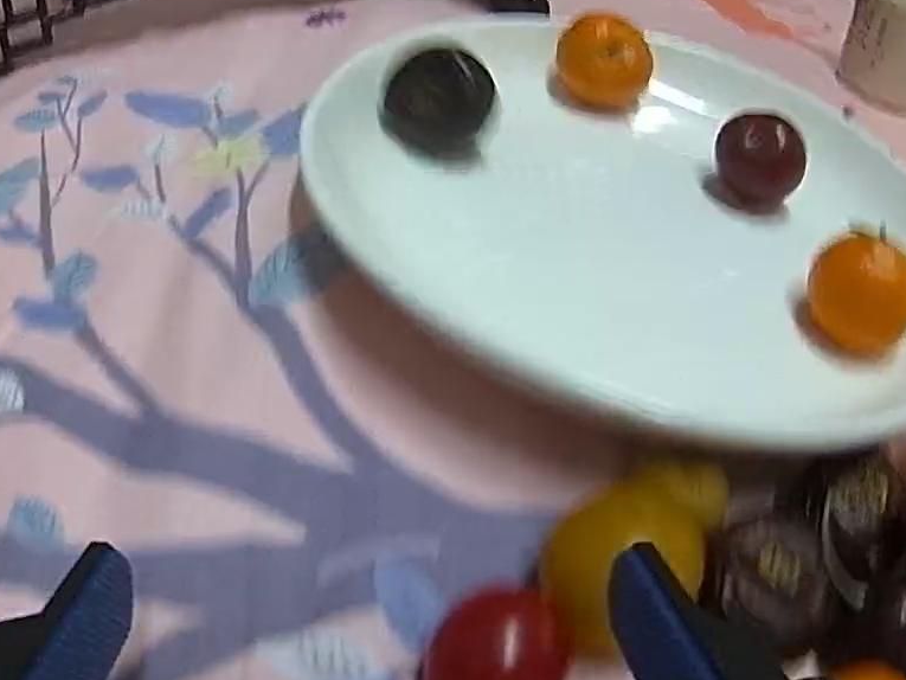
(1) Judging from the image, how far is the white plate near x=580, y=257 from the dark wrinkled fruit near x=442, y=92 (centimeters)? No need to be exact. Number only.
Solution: 8
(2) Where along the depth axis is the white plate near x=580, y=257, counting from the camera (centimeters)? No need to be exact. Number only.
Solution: 24
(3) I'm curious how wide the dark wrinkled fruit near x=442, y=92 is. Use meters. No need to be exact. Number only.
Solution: 0.04
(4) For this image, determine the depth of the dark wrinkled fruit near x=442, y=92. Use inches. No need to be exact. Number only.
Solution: 10
